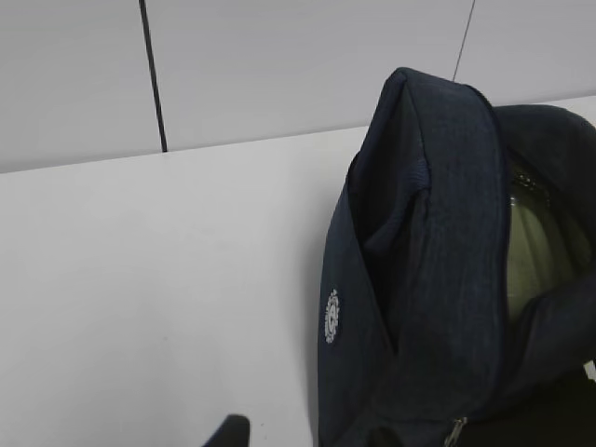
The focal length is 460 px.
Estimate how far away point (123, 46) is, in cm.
44.7
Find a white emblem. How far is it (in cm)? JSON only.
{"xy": [331, 312], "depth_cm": 30.4}
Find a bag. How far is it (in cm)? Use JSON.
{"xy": [426, 356], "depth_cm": 20.7}
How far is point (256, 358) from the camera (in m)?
0.35
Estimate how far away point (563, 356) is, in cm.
21.7
